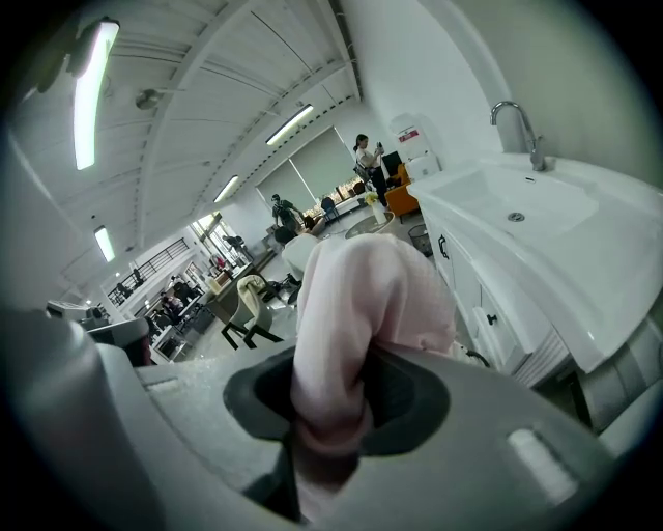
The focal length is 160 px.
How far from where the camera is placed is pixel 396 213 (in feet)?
7.660

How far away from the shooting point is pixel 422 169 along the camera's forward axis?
1370 millimetres

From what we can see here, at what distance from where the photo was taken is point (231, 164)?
2.922 metres

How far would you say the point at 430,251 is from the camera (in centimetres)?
142.7

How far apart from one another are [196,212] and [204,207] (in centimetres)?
28.5

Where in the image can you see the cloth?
(353, 300)

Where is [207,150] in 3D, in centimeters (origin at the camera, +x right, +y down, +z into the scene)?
(-240.7, -208.9, 209.1)

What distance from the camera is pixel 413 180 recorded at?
1535mm

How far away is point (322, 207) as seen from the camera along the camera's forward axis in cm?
492.9

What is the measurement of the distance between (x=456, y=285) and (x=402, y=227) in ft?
5.796

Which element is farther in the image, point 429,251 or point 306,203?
point 306,203

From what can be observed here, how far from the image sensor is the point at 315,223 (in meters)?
4.943

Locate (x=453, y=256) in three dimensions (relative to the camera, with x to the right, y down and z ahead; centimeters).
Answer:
(51.5, -2.1, 59.0)

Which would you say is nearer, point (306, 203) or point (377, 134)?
point (377, 134)

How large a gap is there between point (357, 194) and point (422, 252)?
3.947 meters

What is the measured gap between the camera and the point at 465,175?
1.912 feet

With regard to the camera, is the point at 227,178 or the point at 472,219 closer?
the point at 472,219

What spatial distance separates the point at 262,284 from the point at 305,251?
1.710 ft
